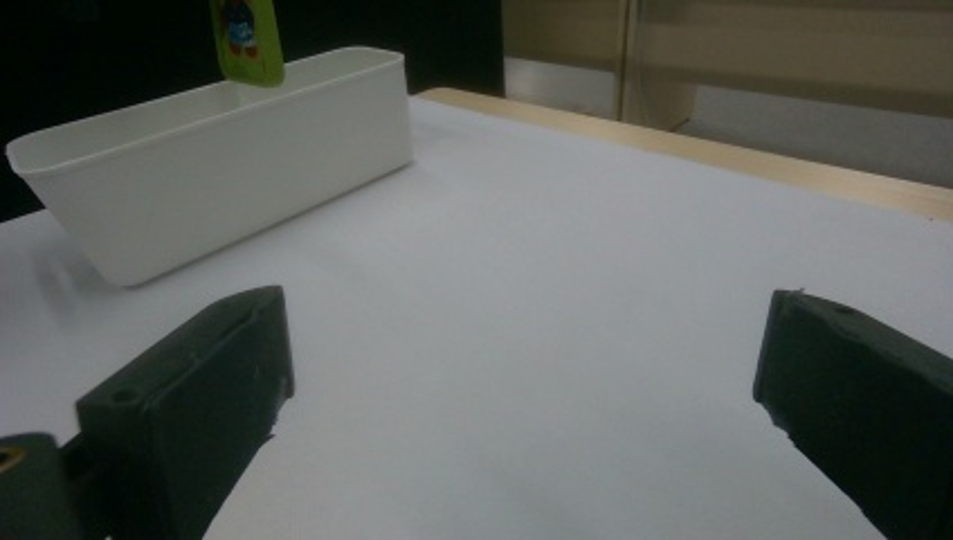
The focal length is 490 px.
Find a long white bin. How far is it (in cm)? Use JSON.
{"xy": [162, 176], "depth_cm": 31.8}
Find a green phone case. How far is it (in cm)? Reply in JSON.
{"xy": [243, 37], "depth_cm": 35.3}
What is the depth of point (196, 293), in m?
0.328
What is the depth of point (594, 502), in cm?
19.0
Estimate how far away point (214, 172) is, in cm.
33.7
